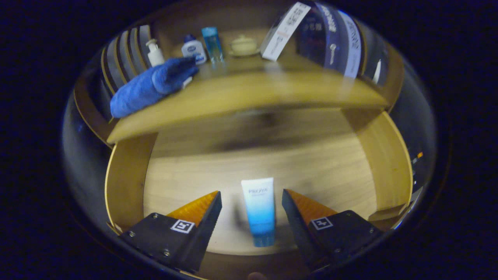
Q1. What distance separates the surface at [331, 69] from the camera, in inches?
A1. Roughly 7.3 inches

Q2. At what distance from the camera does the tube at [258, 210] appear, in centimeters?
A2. Roughly 15.8 centimeters

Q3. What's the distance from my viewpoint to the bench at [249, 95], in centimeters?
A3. Roughly 13.7 centimeters

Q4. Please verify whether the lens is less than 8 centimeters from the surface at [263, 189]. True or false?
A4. False

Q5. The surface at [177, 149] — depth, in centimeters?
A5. Roughly 23.5 centimeters

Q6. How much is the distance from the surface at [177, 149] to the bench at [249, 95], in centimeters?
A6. Roughly 19.7 centimeters

